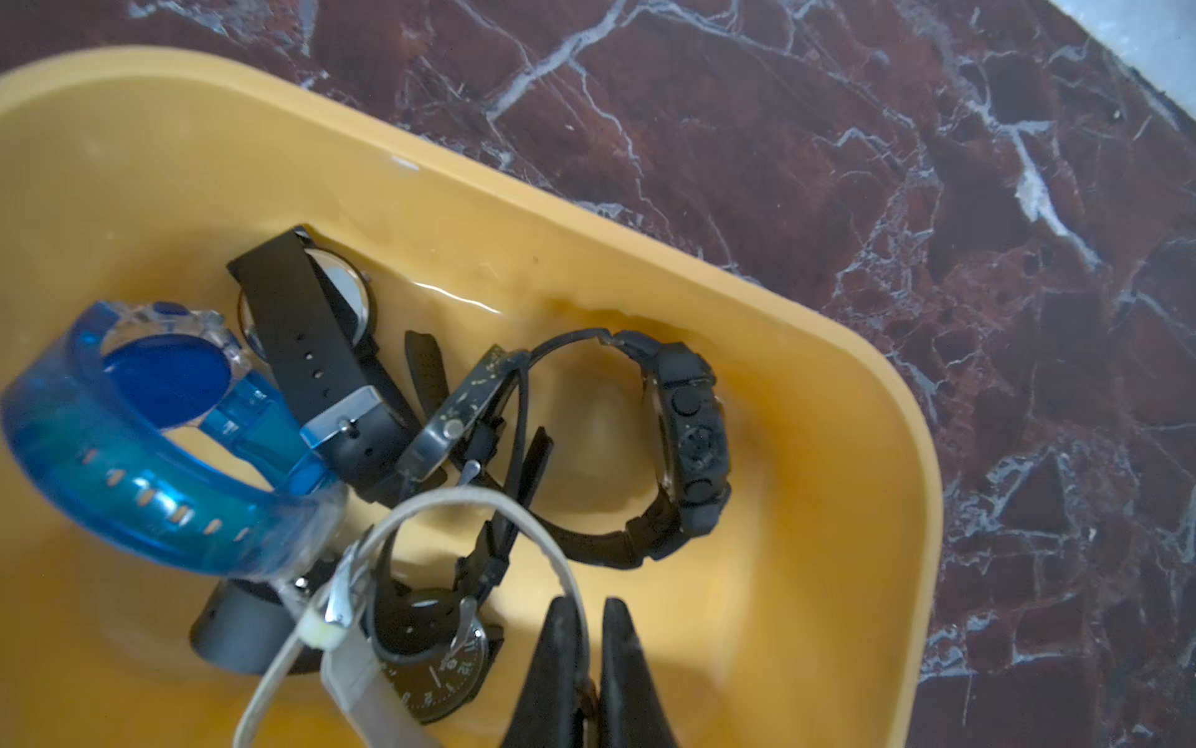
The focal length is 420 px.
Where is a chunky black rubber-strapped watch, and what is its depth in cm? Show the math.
Location: (304, 328)
Edges: (268, 241), (401, 486)
Apparent size = sqrt((401 - 268)^2 + (486 - 241)^2) = 279 px
Physical size: about 8.4 cm
Depth = focal length * physical size / apparent size = 420 * 8.4 / 279 = 12.6 cm
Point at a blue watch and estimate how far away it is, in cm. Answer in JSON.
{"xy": [147, 369], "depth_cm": 11.3}
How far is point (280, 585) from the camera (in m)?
0.113
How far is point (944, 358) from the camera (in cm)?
20.5
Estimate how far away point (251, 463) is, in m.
0.138
